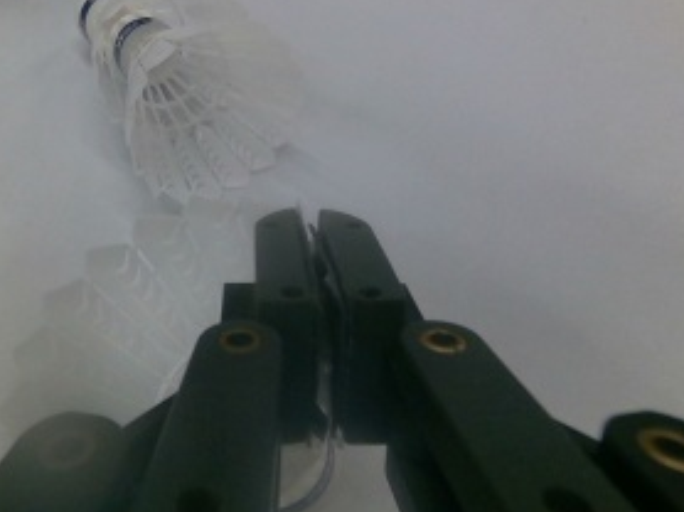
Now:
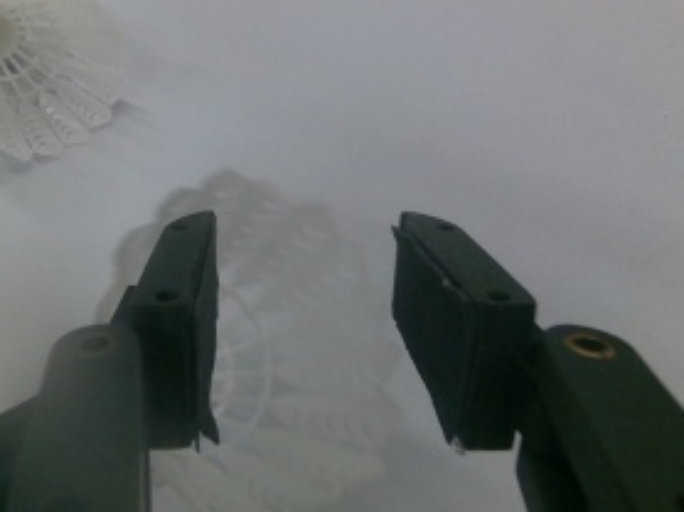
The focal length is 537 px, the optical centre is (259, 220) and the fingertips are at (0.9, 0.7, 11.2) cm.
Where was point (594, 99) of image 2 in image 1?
out of view
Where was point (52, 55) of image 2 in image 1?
[213, 84]
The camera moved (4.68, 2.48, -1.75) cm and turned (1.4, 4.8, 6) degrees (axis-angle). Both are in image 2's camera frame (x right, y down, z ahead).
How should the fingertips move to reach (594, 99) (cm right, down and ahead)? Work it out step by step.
Same point in image 1: out of view, so can't triangulate
Depth by eye ≈ 21.3 cm
Right of the camera = (x - centre x) · depth / focal length = (594 - 259) · 21.3 / 537 = 13.3 cm
Down from the camera = (y - centre y) · depth / focal length = (99 - 220) · 21.3 / 537 = -4.8 cm
From the fingertips = (right, down, depth) - fingertips = (13.3, -4.8, 21.3) - (0.9, 0.7, 11.2) = (12.4, -5.5, 10.1) cm
Is that point where the fingertips would close? no
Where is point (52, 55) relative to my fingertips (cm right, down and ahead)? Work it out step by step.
Same point in image 1: (213, 84)
Lens distortion: small
Corrected for the turn = (213, 84) rotated by (-1.4, -4.8, -6) degrees = (154, 104)
Disparity in x = 154 - 52 = 102 px
Pixels from centre = 154 - 259 = -105 px
Depth = (focal length · move right - pixels from centre · move ahead) / disparity = (537 · 4.68 - (-105) · (-1.75)) / 102 = (2513.16 - 183.75) / 102 = 2329.41 / 102 = 22.8 cm
Right of the camera = (x - centre x) · depth / focal length = (52 - 259) · 22.8 / 537 = -8.8 cm
Down from the camera = (y - centre y) · depth / focal length = (55 - 220) · 22.8 / 537 = -7.0 cm
From the fingertips = (right, down, depth) - fingertips = (-8.8, -7.0, 22.8) - (0.9, 0.7, 11.2) = (-9.7, -7.7, 11.6) cm
Is that point where the fingertips would close? no
